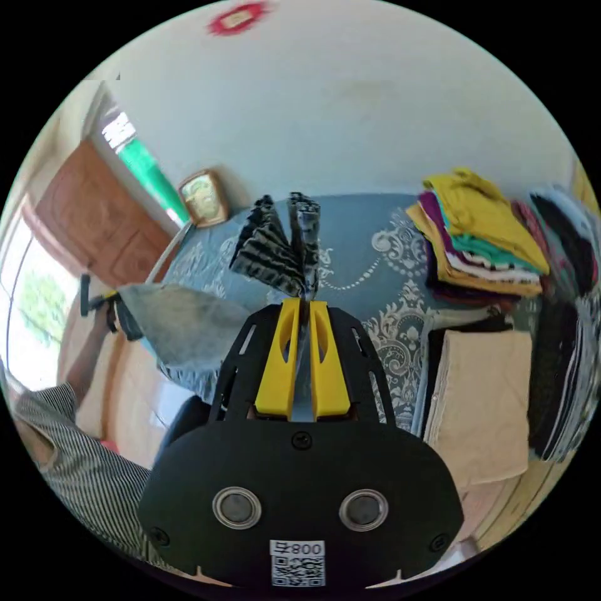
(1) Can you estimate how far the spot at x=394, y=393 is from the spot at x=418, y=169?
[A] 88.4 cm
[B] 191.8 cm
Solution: [A]
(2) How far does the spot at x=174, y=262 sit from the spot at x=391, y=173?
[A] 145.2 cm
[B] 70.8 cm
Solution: [A]
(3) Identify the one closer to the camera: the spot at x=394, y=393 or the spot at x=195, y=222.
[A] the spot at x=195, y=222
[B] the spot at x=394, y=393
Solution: [B]
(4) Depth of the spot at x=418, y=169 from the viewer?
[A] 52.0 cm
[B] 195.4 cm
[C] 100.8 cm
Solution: [A]
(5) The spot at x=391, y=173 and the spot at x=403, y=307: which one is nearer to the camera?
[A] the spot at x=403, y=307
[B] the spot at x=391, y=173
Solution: [A]
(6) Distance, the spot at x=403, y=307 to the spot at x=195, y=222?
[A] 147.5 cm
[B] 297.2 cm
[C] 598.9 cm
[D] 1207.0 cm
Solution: [A]
